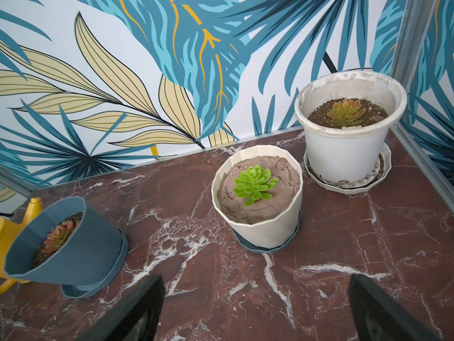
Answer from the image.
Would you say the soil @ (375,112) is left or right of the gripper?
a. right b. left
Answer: a
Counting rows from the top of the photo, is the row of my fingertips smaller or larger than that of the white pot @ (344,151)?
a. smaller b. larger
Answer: b
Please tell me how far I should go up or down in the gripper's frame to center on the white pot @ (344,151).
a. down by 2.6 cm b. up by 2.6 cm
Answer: a
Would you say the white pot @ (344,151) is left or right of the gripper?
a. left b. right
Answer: b
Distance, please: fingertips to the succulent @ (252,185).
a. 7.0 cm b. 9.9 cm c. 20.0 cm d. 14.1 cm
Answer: c
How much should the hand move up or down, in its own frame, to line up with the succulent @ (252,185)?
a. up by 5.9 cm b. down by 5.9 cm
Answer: b
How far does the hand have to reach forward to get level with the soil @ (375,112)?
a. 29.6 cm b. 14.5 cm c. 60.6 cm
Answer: a
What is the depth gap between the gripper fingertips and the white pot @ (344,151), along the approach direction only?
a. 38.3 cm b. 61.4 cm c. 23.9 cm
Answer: c
